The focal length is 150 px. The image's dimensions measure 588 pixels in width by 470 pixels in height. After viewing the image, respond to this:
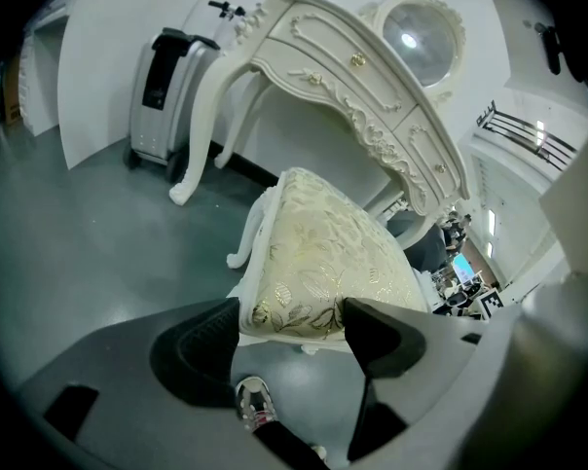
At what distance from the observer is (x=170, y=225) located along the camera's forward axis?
1.560ft

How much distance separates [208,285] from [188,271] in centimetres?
8.9

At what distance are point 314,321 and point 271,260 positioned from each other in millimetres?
48

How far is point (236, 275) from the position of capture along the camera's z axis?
0.53m

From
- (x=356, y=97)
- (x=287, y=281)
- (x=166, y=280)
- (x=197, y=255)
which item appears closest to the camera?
(x=287, y=281)

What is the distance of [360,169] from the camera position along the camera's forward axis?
20.09 inches

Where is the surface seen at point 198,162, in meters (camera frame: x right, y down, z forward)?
(-0.345, -0.256, 0.437)

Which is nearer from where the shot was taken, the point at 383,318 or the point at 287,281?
the point at 383,318

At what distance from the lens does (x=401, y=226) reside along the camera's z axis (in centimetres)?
62.7

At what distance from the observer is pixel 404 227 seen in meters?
0.61

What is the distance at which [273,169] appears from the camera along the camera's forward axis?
2.729 ft

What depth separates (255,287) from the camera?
0.08 m

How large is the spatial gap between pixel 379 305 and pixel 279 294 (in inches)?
2.20

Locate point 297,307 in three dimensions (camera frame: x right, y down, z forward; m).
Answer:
(0.002, 0.044, 0.083)

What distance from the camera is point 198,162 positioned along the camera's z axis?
0.43m

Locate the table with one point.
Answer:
[349,68]

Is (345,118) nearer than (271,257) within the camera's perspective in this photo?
No
